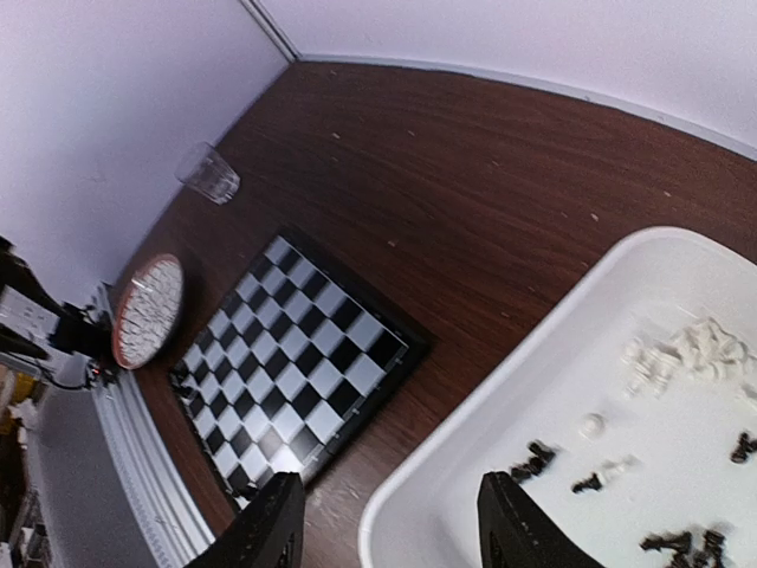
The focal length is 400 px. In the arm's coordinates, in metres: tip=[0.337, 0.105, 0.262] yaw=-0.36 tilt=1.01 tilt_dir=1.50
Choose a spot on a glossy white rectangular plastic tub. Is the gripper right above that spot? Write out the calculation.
Glossy white rectangular plastic tub: pixel (664, 278)
Spot straight below the gripper: (515, 488)
Error right in the picture ≈ 0.153 m
Error up in the picture ≈ 0.140 m
Picture right, in the arm's axes = (cos(yaw), sin(yaw)) = (cos(-0.36), sin(-0.36)) = (0.936, -0.352)
Picture up, in the arm's axes = (-sin(yaw), cos(yaw)) = (0.352, 0.936)
Move = error right * picture right + error up * picture up = 0.153 * (0.936, -0.352) + 0.140 * (0.352, 0.936) = (0.192, 0.077) m
Target = tip + move = (0.337, 0.105) + (0.192, 0.077) = (0.529, 0.182) m
Length of the move = sqrt(0.192^2 + 0.077^2) = 0.207 m
Lined up (within 0.02 m)? 0.207 >= 0.02, so no
